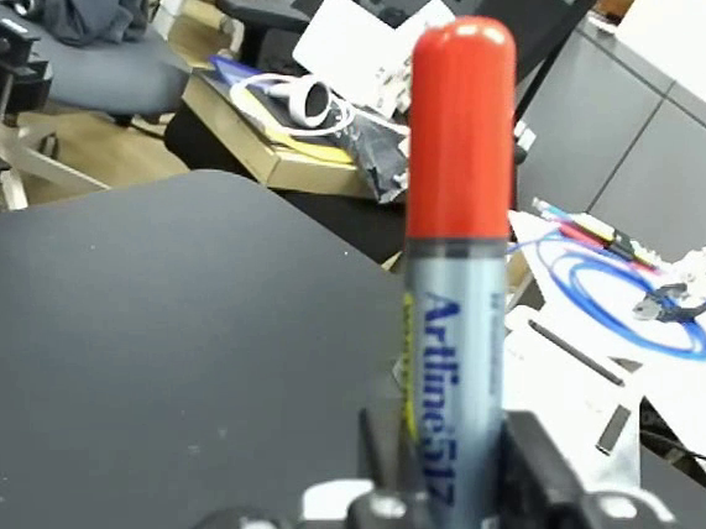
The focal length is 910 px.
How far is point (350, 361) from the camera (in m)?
0.629
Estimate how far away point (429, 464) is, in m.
0.157
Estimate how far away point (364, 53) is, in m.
1.738
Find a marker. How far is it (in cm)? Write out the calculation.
Pixel: (461, 139)
Endpoints: (404, 317), (504, 320)
Apparent size = √((504 - 404)² + (320 - 317)²) = 100 px
True size ≈ 1.7 cm
Distance = focal length × true size / apparent size = 910 × 1.7 / 100 = 15.5 cm
